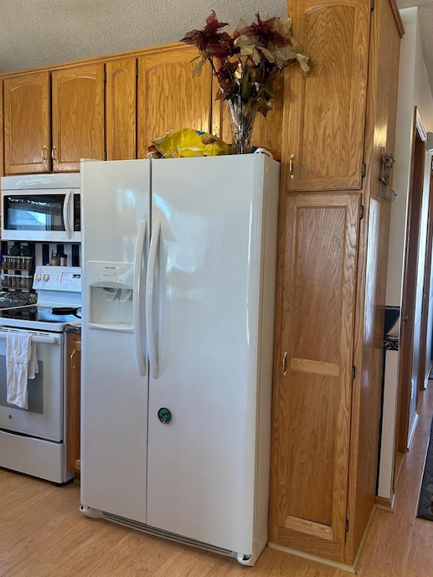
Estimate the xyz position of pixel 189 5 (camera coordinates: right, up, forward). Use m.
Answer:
(-0.13, 1.40, 2.45)

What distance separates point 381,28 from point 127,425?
203 cm

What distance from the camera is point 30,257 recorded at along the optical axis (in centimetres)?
359

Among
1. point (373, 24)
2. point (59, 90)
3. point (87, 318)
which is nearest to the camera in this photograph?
point (373, 24)

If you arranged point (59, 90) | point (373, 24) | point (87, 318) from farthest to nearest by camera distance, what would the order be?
point (59, 90), point (87, 318), point (373, 24)

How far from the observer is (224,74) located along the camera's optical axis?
2.18 metres

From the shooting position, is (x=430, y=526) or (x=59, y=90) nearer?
(x=430, y=526)

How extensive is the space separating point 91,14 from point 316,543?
2788 millimetres

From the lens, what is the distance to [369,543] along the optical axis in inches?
93.4

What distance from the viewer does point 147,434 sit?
2.29 meters

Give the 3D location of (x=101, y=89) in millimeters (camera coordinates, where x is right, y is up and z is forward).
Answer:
(-670, 1164, 2890)

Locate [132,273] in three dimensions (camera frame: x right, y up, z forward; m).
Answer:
(-0.38, 0.07, 2.26)

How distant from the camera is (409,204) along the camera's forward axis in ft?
9.24

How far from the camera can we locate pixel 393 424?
2.62 meters

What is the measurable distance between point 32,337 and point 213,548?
141 cm

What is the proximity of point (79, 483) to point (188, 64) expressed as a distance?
238 cm

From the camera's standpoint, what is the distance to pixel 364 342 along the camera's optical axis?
210 cm

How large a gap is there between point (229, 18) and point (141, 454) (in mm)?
2235

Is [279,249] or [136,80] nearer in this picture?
[279,249]

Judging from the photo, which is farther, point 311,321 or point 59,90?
point 59,90

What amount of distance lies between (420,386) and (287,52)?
3.79m

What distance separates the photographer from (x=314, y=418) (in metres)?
2.17

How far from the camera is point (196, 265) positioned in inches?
83.6
